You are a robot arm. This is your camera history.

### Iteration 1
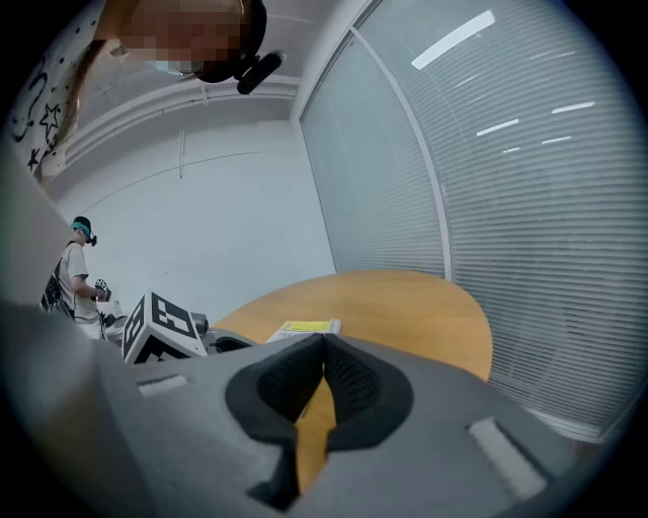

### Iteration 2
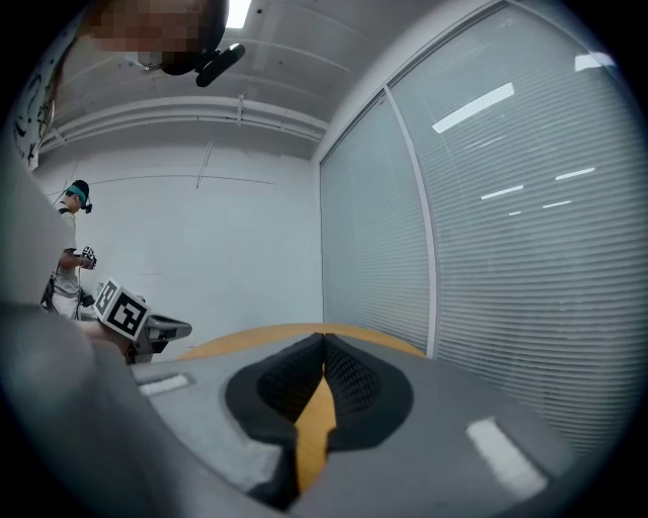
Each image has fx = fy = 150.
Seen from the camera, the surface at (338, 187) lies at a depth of one hundred thirty-nine centimetres.
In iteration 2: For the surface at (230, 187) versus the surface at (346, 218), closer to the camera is the surface at (346, 218).
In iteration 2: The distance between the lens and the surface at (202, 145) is one hundred forty-two centimetres.
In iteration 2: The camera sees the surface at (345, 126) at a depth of one hundred twenty-four centimetres.
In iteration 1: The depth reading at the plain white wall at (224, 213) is one hundred thirty-nine centimetres.
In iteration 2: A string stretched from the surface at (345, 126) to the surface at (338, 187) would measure sixty-five centimetres.
